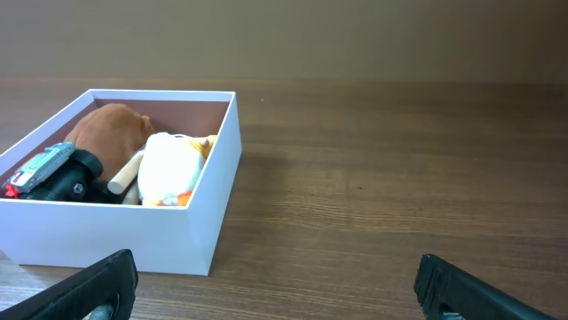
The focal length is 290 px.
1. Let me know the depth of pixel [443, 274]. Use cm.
Approximately 8.2 centimeters.
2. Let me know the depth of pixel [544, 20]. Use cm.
Approximately 52.6 centimeters.
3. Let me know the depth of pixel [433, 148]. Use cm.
Approximately 41.7 centimeters.
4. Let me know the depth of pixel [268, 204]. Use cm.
Approximately 33.1 centimeters.
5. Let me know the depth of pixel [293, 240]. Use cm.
Approximately 29.3 centimeters.
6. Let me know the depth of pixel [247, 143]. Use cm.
Approximately 42.6 centimeters.
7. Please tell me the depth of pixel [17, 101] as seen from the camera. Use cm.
Approximately 53.2 centimeters.
